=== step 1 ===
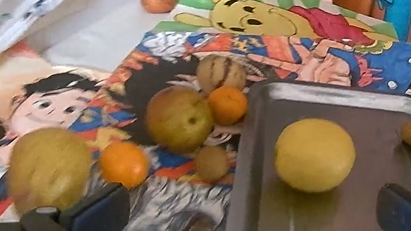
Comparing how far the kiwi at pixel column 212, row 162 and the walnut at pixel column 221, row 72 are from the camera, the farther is the walnut.
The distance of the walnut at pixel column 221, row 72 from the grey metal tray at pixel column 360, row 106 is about 6.1 inches.
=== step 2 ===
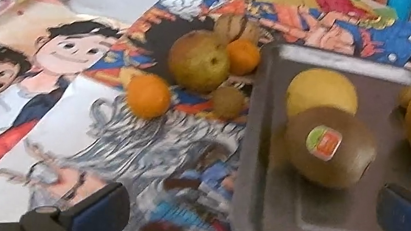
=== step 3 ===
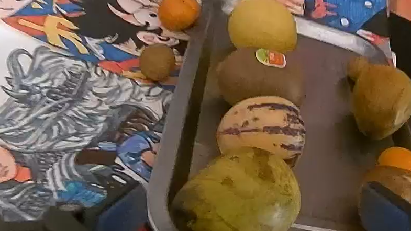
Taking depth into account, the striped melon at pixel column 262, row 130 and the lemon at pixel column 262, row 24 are 5.2 inches apart.
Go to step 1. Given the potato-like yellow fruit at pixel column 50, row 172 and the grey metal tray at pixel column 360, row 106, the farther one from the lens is the grey metal tray.
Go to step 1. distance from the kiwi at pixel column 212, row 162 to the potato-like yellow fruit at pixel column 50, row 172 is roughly 4.6 inches
